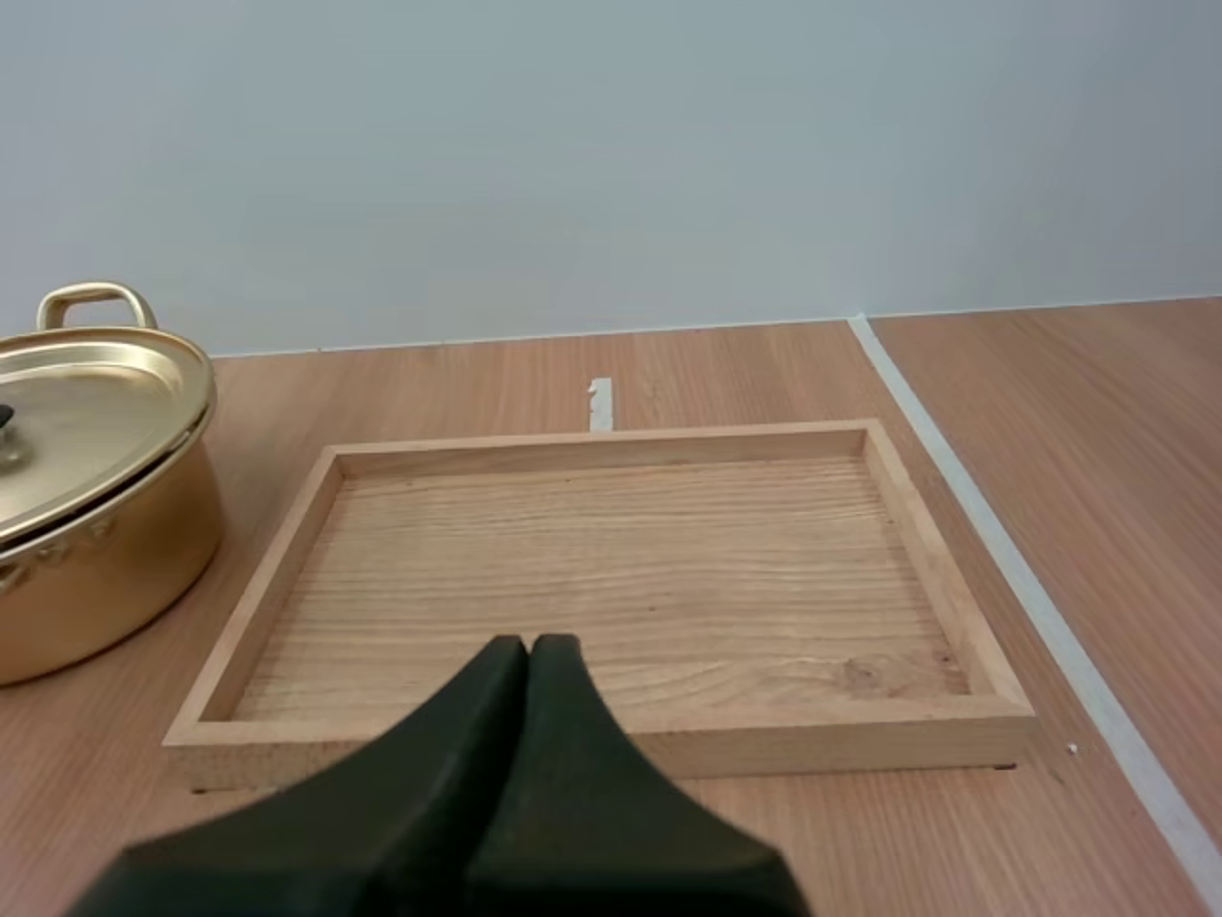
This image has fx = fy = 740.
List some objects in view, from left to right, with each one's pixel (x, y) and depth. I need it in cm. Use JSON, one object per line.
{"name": "gold metal pot", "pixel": [109, 497], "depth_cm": 25.5}
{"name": "wooden tray", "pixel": [757, 598], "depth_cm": 27.7}

